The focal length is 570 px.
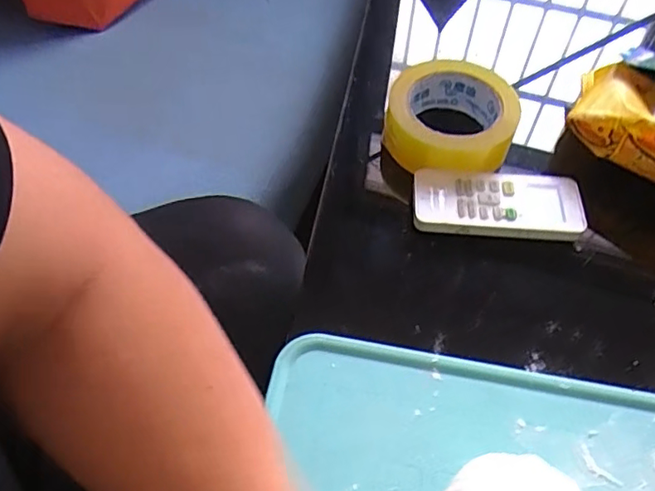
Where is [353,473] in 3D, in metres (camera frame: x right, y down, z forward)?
(0.016, 0.140, 0.350)

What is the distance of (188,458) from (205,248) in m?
0.166

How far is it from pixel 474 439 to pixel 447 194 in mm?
187

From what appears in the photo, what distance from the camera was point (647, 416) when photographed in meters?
0.368

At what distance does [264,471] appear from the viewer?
0.786 feet

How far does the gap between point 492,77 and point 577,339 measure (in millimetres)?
225

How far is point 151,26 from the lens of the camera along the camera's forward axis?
69.2 cm

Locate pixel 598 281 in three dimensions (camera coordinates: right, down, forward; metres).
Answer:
(0.201, 0.027, 0.423)

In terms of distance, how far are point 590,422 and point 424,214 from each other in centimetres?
18.1

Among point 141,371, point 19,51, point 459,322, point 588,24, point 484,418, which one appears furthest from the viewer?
point 588,24

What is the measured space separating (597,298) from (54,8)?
678mm

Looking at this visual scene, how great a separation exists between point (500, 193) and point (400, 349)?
15.5cm

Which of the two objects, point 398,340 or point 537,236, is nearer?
point 398,340

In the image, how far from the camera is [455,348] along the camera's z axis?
39.1 centimetres

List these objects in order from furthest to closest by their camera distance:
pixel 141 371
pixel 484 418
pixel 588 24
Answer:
pixel 588 24 → pixel 484 418 → pixel 141 371

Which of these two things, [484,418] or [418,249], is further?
[418,249]

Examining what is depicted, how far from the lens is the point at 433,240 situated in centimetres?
44.4

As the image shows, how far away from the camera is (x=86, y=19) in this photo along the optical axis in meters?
0.695

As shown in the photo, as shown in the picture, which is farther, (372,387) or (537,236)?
(537,236)

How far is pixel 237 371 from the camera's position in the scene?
25.2cm

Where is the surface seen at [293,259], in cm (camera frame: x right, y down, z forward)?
(-2.4, 1.0, 41.0)

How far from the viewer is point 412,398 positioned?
0.370m

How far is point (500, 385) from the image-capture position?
1.240ft
